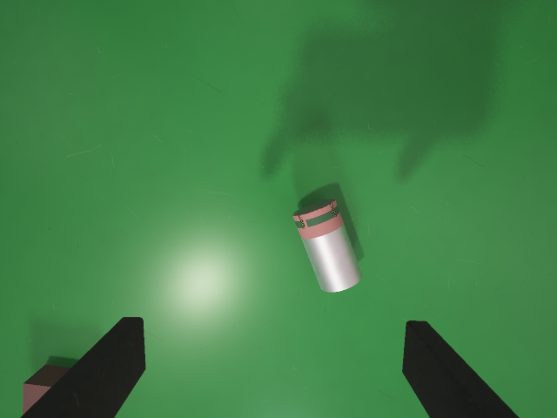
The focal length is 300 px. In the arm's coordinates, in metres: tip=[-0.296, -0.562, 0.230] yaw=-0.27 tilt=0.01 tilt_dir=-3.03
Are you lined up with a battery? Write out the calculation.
Battery: pixel (328, 246)
Where the gripper would land: (278, 243)
Error right in the picture ≈ 0.035 m
Error up in the picture ≈ 0.008 m
Picture right, in the arm's axes = (cos(yaw), sin(yaw)) = (cos(-0.27), sin(-0.27)) = (0.964, -0.267)
Picture up, in the arm's axes = (-sin(yaw), cos(yaw)) = (0.267, 0.964)
Move = error right × picture right + error up × picture up = 0.035 × (0.964, -0.267) + 0.008 × (0.267, 0.964) = (0.036, -0.002) m
New position = tip + move = (-0.296, -0.562) + (0.036, -0.002) = (-0.260, -0.564) m
Length of the move = √(0.036² + (-0.002)²) = 0.036 m
Lined up (within 0.02 m)? 0.036 ≥ 0.02, so no
